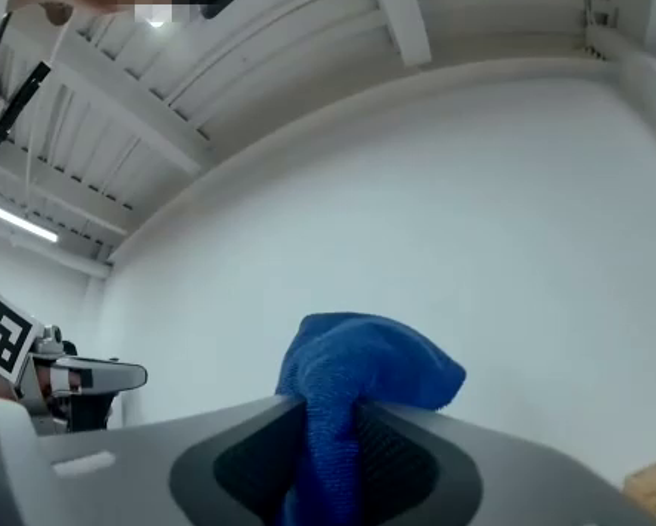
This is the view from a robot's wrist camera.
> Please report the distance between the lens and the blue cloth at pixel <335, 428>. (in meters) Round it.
0.09 m
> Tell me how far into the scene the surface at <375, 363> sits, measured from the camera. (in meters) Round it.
0.10 m
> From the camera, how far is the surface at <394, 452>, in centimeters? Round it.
6 cm
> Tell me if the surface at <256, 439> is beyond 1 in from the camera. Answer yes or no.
Yes
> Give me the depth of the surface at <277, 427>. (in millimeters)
74 mm
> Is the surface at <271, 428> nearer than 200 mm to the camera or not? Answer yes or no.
Yes
